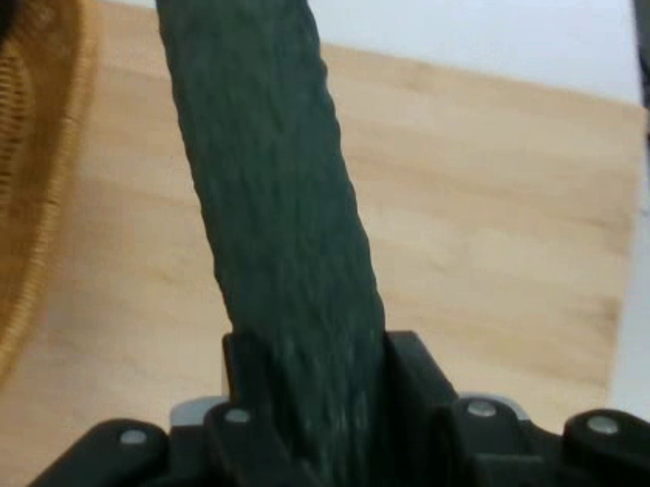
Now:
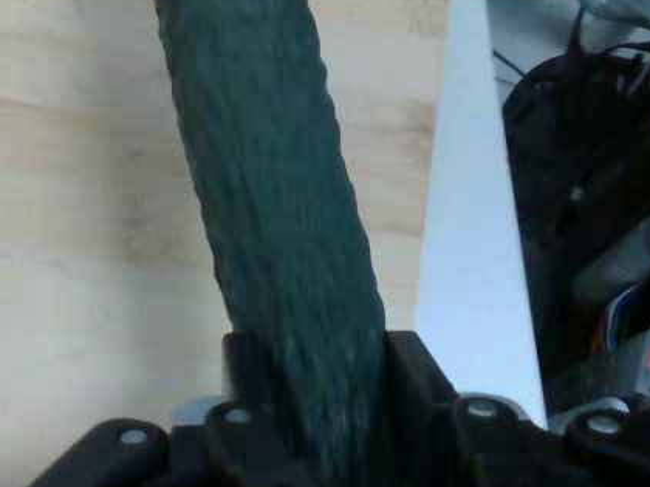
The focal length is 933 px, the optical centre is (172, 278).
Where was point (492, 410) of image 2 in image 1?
on the gripper
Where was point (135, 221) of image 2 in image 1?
hidden
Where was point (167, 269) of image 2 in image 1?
hidden
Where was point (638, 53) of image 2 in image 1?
out of view
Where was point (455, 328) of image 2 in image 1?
hidden
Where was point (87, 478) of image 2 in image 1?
on the gripper
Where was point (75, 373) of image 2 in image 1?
hidden
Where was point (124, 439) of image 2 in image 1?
on the gripper
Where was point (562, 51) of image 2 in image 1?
out of view
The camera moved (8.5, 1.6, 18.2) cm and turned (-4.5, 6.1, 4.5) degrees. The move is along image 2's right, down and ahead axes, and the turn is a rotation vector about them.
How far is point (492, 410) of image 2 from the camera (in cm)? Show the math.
Match in image 1: it moves with the camera, so can't triangulate
Depth by eye ~ 15.0 cm
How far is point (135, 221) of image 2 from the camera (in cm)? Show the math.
Match in image 1: hidden, so can't triangulate
Depth by eye ~ 29.8 cm
